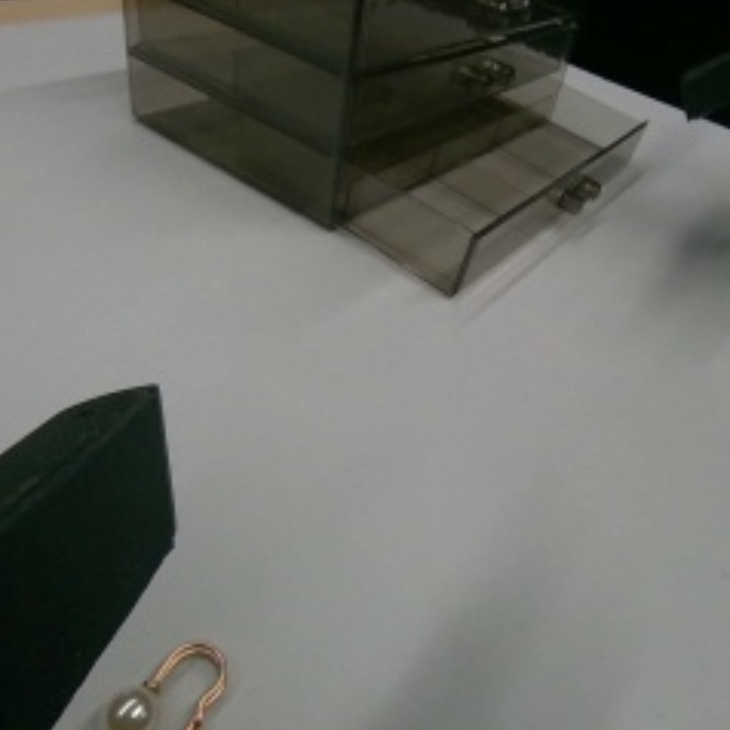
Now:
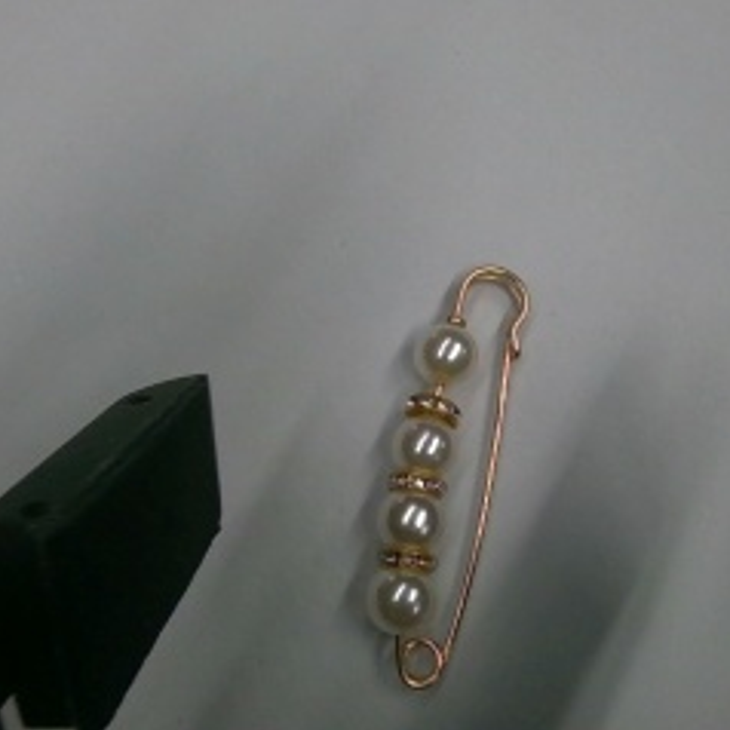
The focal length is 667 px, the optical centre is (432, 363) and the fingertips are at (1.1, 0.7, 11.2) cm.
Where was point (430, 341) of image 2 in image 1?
[117, 701]
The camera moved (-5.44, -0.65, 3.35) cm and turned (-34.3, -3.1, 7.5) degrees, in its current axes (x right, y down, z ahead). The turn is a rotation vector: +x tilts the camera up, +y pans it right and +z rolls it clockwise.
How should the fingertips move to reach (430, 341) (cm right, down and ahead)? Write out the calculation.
Match in image 1: (117, 701)
Lens distortion: small
Corrected for the turn = (117, 701) rotated by (34.3, 3.1, -7.5) degrees = (209, 305)
Parallax in x = 209 - 430 = -221 px
Pixels from centre = 209 - 432 = -223 px
Depth = (focal length · move right - pixels from centre · move ahead) / parallax = (667 · (-5.44) - (-223) · 3.35) / (-221) = (-3628.48 - (-747.05)) / (-221) = -2881.43 / (-221) = 13.0 cm
Right of the camera = (x - centre x) · depth / focal length = (430 - 432) · 13.0 / 667 = 0.0 cm
Down from the camera = (y - centre y) · depth / focal length = (341 - 363) · 13.0 / 667 = -0.4 cm
From the fingertips = (right, down, depth) - fingertips = (0.0, -0.4, 13.0) - (1.1, 0.7, 11.2) = (-1.1, -1.1, 1.8) cm
Between the fingers? no
